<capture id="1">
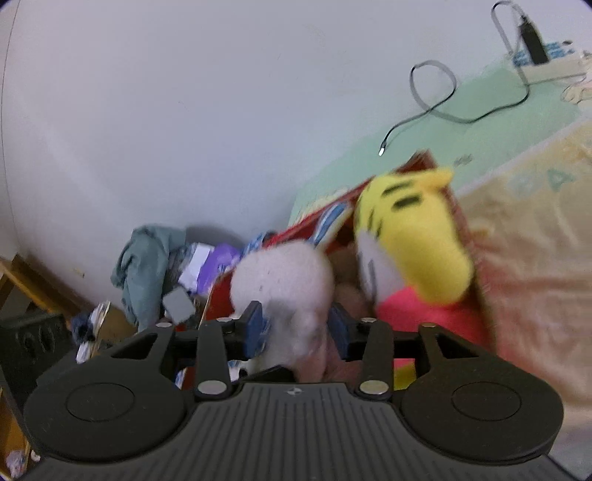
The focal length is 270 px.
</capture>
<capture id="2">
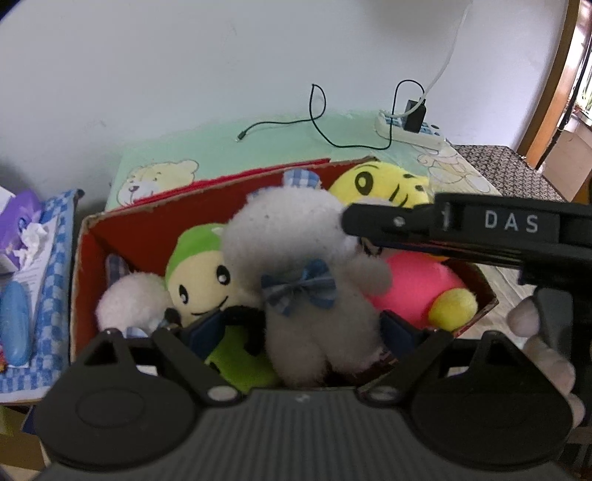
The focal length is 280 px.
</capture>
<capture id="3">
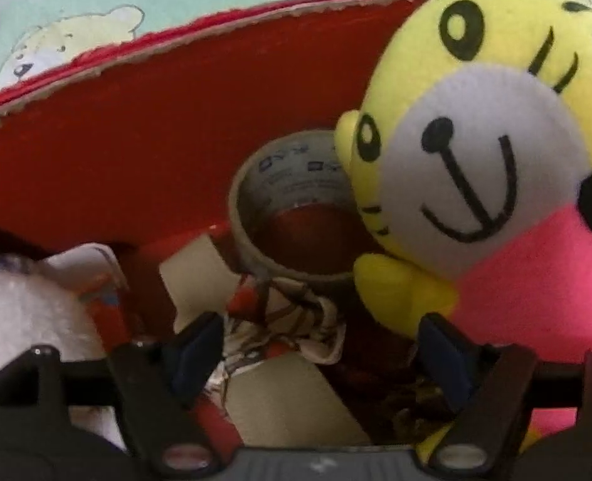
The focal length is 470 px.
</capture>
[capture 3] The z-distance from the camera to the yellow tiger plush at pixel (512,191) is 12.3 centimetres.
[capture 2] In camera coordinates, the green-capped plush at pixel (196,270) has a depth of 17.5 centimetres.
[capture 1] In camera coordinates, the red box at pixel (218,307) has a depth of 33.7 centimetres.
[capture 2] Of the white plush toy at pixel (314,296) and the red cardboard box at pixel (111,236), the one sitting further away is the red cardboard box.
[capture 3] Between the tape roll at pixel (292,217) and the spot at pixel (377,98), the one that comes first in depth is the spot at pixel (377,98).
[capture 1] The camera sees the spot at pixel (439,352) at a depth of 6.7 centimetres.
